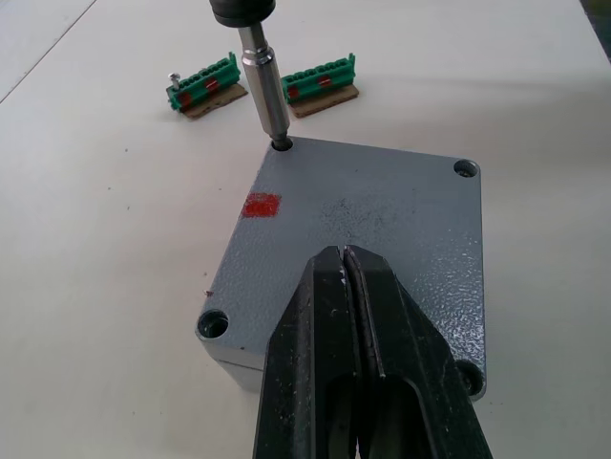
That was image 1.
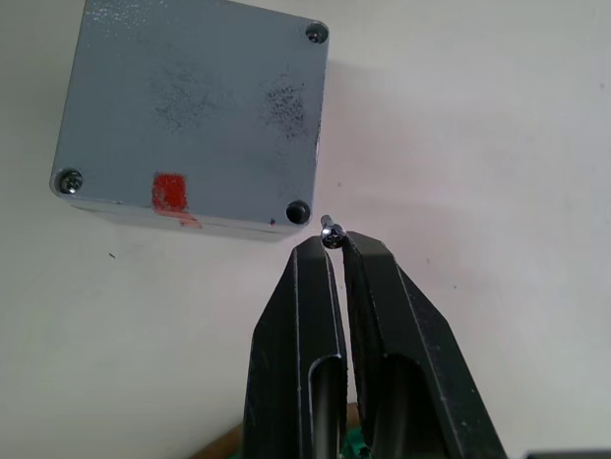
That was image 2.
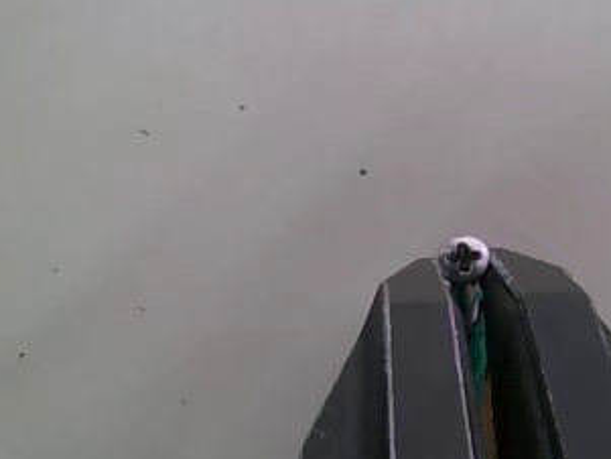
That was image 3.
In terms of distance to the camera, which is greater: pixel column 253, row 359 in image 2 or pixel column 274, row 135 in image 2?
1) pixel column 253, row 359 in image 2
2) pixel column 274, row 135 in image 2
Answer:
2
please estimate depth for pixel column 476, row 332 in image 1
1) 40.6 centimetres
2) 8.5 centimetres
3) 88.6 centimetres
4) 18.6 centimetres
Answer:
2
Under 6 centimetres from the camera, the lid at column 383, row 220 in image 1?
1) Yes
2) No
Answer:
2
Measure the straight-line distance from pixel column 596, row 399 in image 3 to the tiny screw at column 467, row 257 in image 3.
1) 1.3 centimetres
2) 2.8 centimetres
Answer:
2
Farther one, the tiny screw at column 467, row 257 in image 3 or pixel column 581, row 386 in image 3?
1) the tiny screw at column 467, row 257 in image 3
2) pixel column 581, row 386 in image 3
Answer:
1
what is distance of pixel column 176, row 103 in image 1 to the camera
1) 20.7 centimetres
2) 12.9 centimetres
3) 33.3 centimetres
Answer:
1
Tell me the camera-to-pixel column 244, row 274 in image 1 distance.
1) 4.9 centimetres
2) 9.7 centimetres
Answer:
2
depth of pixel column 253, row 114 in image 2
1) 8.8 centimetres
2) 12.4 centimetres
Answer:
2
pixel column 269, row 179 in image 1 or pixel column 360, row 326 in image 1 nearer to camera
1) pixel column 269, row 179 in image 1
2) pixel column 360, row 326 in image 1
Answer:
2
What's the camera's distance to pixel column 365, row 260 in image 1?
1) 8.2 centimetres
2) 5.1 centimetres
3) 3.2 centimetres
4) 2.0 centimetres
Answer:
1
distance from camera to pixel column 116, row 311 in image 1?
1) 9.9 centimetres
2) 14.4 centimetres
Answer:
2
